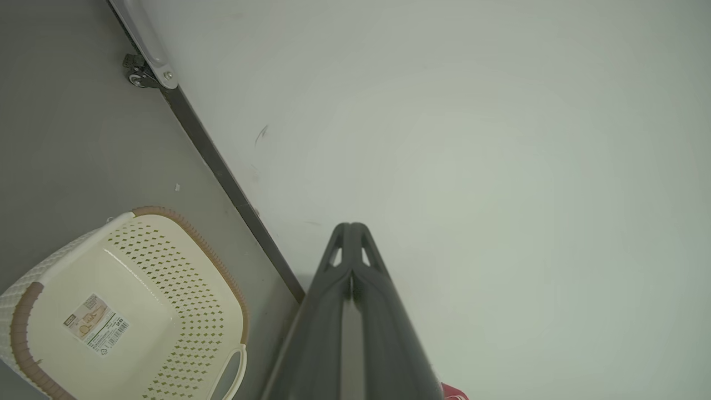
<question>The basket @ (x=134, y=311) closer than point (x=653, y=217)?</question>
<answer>Yes</answer>
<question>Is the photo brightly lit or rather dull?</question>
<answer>The lighting is soft and rather dull, with the floor area looking darker than the pale surface beside it.</answer>
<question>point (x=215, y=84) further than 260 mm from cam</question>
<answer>Yes</answer>
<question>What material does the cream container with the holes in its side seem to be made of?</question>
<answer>Molded plastic</answer>
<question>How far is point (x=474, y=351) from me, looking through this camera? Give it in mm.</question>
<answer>Around 1016 mm</answer>
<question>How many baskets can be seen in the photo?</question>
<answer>There is one basket.</answer>
